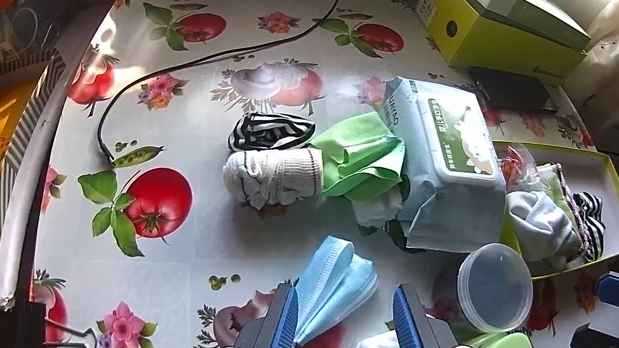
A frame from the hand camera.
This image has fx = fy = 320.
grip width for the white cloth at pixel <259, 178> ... 4.3 cm
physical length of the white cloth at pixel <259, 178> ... 7.7 cm
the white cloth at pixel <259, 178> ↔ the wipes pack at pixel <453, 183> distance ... 15.0 cm
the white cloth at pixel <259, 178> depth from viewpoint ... 23.5 cm
